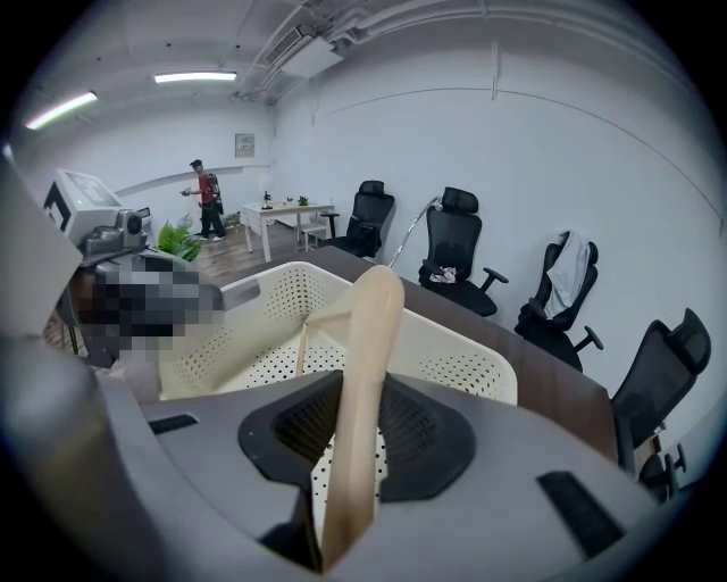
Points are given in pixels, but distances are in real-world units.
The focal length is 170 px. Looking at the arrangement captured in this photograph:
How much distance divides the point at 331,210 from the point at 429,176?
4.594 feet

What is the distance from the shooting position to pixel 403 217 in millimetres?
1789

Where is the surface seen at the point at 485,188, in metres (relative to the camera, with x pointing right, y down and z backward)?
(1.022, -0.846, -1.148)

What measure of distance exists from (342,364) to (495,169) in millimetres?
1738

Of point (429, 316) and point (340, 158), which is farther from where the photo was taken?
point (340, 158)

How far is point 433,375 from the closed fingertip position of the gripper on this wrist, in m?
0.168

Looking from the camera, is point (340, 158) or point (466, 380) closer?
point (466, 380)

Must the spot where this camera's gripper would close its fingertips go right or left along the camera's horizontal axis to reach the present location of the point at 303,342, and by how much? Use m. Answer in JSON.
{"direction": "left", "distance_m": 0.104}

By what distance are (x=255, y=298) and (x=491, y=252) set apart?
1.693 metres

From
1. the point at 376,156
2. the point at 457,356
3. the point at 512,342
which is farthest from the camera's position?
the point at 376,156

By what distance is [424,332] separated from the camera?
203 millimetres

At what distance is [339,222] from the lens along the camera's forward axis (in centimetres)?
247.6

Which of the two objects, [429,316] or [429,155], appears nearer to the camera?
[429,316]

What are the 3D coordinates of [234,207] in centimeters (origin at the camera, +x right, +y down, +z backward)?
(-308.7, -192.5, -328.9)

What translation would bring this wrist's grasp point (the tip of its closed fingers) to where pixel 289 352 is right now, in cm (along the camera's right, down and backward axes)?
(-13.2, 6.6, -18.5)

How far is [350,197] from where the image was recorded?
218.0cm

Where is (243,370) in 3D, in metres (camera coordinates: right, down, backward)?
(-0.209, 0.141, -0.245)

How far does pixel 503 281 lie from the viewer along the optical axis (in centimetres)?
105.8

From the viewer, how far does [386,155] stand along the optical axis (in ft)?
5.362

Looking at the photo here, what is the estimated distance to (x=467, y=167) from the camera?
3.883 feet

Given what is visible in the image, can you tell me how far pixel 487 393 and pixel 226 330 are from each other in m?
0.365

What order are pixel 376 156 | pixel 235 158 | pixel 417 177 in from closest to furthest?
pixel 417 177
pixel 376 156
pixel 235 158

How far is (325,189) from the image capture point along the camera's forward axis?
95.47 inches

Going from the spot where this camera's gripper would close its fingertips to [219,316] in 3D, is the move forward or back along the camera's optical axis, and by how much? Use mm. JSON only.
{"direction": "forward", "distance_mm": 101}

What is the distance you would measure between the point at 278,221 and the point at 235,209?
1108mm

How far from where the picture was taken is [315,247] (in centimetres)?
268.8

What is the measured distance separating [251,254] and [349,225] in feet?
5.470
